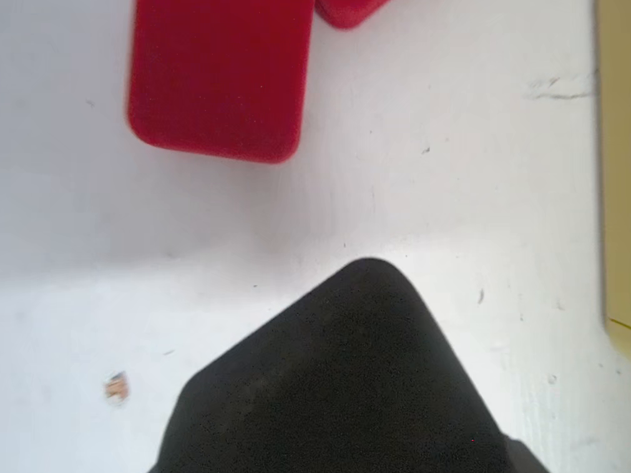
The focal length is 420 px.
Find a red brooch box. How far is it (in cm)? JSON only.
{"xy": [219, 49], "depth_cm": 13.2}
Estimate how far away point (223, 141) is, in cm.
13.7
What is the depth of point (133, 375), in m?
0.16
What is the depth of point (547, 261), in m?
0.17
